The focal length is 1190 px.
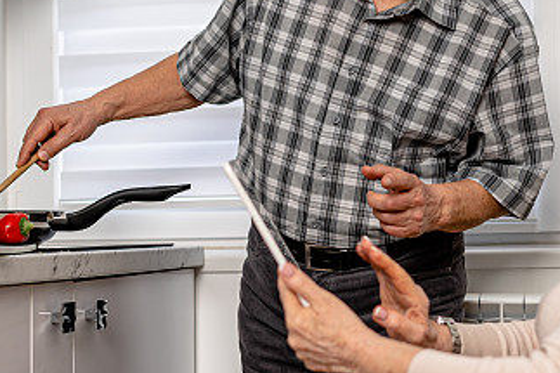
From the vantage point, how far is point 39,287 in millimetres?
1895

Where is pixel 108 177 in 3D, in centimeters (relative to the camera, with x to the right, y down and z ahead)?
(-38, -2, 268)

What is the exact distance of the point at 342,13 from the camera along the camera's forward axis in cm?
209

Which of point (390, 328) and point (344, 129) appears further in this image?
point (344, 129)

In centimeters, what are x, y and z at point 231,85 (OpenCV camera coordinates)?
(-9, -19, 226)

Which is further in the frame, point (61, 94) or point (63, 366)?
point (61, 94)

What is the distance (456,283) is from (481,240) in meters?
0.37

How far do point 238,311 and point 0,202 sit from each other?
0.69 meters

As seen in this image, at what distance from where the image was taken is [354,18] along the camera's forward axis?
2082 mm

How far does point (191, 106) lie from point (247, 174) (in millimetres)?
192

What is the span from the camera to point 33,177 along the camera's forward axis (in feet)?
8.95

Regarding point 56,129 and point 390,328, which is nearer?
point 390,328

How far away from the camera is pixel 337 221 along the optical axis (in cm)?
205

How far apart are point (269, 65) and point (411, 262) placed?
17.1 inches

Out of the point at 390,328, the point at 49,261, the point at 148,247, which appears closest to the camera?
the point at 390,328

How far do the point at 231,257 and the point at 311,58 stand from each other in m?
0.66

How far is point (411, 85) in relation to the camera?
2.05 m

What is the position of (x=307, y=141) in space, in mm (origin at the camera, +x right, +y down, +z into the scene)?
(49, -79, 2085)

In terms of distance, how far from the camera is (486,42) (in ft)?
6.69

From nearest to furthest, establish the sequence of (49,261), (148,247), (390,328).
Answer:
(390,328), (49,261), (148,247)

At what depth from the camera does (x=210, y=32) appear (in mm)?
2215

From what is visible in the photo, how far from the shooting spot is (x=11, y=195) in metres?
2.74

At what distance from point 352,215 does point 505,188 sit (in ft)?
0.87
